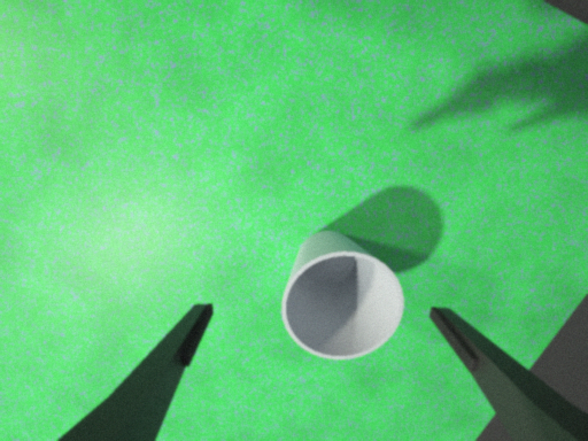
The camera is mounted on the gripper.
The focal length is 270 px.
point (x=450, y=232) camera distance = 28 cm.
point (x=450, y=232) → the cup at (x=340, y=299) length = 14 cm.
camera-to-cup at (x=340, y=299) distance = 27 cm.
measured depth of point (x=433, y=200) = 28 cm.
Euclidean point (x=392, y=60)–point (x=434, y=85) = 5 cm.
measured depth of point (x=511, y=91) = 25 cm.
which nearer point (x=185, y=416) vs point (x=43, y=128) = Point (x=43, y=128).
sensor-to-point (x=392, y=60) distance = 24 cm.
